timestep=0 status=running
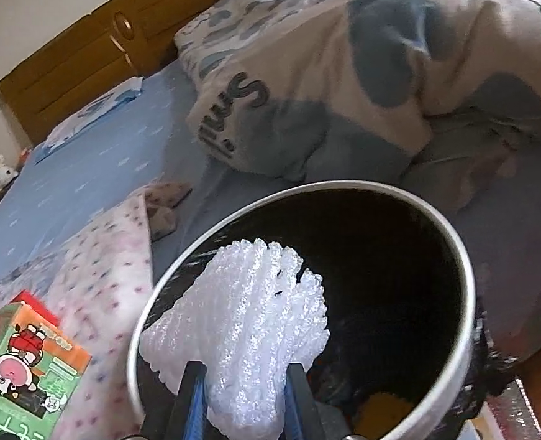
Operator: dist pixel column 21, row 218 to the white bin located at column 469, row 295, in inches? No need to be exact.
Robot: 50 inches.
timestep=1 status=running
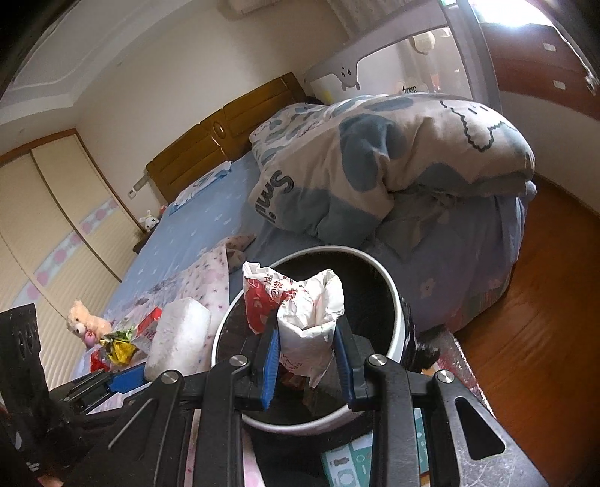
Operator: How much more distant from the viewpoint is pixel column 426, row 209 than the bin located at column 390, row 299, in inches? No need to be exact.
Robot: 7 inches.
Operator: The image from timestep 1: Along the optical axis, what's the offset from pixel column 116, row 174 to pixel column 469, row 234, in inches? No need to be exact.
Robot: -58 inches.
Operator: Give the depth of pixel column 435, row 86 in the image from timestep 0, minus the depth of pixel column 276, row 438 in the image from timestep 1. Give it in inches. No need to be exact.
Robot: 6 inches.
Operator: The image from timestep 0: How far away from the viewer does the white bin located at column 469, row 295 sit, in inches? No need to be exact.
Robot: 6 inches.
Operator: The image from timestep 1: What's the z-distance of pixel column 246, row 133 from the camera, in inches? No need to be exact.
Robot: 76 inches.
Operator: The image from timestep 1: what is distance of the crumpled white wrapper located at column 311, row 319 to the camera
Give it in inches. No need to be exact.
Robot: 4 inches.
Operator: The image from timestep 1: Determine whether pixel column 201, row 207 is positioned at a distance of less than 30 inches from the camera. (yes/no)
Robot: No.
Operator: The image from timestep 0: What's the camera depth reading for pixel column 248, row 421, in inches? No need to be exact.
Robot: 4 inches.
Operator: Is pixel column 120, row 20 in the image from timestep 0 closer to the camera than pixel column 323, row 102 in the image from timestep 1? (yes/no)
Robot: No.
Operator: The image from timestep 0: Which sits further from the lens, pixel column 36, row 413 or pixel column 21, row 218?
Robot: Pixel column 21, row 218.
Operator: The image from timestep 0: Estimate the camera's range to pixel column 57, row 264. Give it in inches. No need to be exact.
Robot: 17 inches.
